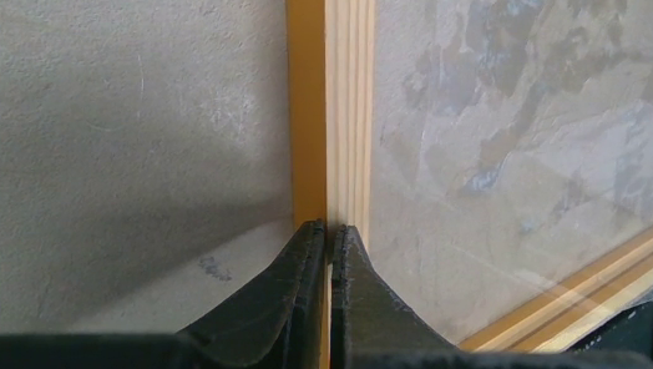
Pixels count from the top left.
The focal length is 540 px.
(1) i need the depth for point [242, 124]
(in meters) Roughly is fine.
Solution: 0.14 m
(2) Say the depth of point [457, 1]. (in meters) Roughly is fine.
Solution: 0.17 m
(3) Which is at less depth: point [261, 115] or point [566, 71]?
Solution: Point [261, 115]
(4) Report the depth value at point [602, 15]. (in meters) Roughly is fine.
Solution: 0.21 m
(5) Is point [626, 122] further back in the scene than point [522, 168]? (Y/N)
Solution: Y
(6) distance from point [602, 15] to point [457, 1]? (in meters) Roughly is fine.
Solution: 0.09 m
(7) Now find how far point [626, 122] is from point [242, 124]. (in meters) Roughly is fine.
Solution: 0.21 m
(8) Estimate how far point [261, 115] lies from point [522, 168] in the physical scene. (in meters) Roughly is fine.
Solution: 0.13 m
